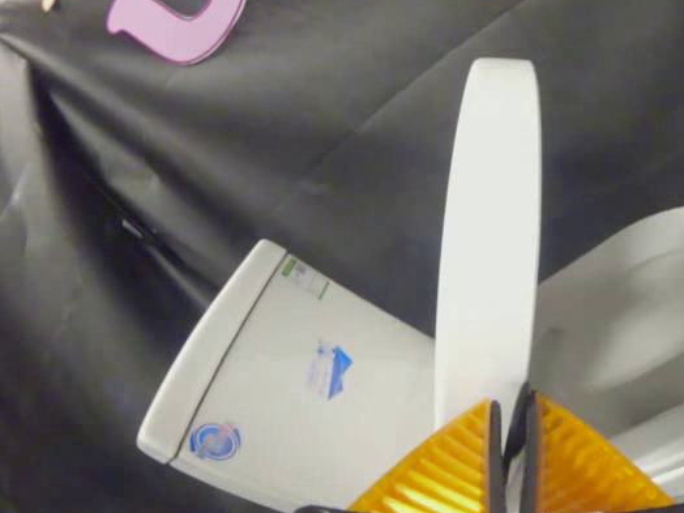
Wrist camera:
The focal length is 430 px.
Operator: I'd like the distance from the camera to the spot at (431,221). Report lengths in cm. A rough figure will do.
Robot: 79 centimeters
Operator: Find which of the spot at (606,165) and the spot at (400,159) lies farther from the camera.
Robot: the spot at (400,159)
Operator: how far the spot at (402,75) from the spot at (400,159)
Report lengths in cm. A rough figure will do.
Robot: 17 centimeters
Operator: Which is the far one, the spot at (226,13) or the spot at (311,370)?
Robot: the spot at (226,13)
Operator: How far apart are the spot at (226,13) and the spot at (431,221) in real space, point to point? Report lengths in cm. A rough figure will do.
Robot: 61 centimeters
